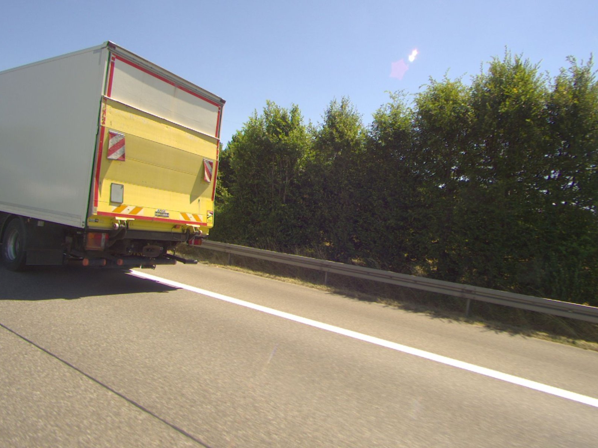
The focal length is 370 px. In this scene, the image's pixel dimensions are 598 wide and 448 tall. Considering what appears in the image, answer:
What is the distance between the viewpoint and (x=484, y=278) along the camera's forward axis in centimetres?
1055

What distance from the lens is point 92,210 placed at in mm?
5939

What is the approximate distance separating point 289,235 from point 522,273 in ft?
27.4

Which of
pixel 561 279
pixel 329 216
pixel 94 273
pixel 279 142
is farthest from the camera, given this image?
pixel 279 142

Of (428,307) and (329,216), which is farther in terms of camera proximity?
(329,216)

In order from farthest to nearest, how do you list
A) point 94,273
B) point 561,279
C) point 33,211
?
point 561,279 > point 94,273 > point 33,211

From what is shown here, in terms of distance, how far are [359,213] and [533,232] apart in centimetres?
603

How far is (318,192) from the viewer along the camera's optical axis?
47.4ft

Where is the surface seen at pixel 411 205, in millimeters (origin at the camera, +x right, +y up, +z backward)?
(3813, 596, -12231)

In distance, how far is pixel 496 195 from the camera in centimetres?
1001

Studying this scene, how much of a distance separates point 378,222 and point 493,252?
388cm

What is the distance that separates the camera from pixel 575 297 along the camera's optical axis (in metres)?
9.19

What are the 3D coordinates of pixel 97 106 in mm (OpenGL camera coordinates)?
(-3175, 1778, -6085)

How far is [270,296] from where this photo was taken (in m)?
8.31

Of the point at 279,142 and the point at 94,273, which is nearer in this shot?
the point at 94,273

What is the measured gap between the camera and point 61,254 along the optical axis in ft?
22.1

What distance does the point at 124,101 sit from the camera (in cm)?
567

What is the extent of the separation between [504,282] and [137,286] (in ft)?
30.4

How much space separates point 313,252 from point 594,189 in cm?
905

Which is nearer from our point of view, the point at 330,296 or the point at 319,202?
the point at 330,296

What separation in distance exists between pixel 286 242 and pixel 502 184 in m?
7.98

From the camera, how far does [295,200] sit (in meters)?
14.9

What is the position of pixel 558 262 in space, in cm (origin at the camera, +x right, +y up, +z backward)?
(725, -103, -984)
